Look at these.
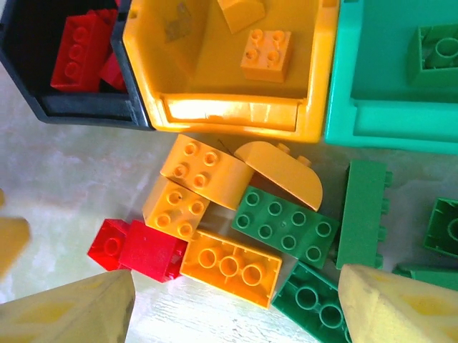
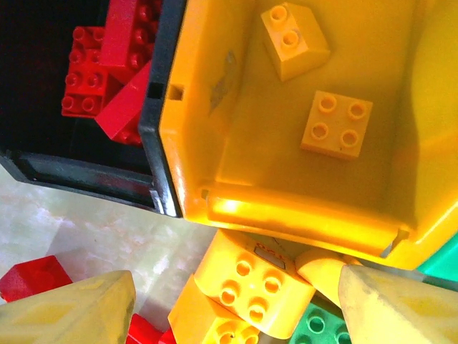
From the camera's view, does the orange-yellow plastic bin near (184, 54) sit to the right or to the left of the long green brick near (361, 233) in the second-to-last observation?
left
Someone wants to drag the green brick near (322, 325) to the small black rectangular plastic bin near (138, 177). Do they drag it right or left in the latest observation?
left
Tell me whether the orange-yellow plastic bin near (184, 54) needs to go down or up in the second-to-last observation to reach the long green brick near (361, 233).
down
